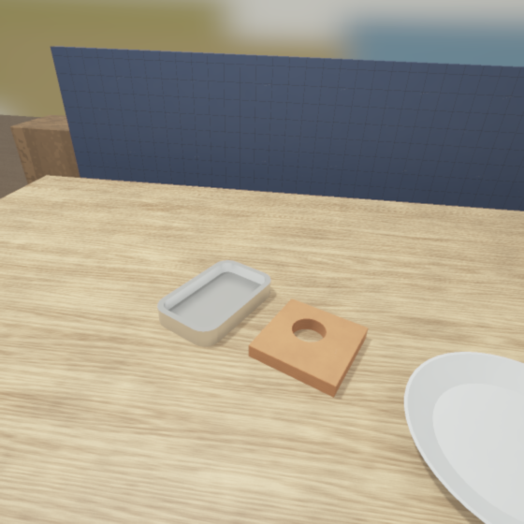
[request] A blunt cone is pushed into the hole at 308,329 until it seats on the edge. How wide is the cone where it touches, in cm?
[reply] Approximately 3.5 cm.
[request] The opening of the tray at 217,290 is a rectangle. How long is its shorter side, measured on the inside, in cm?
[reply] Approximately 6.7 cm.
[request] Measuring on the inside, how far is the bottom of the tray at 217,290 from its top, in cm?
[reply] Approximately 1.4 cm.
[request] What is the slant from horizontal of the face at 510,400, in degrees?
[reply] Approximately 0 deg.
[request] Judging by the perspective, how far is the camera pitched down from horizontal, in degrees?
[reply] Approximately 31 deg.
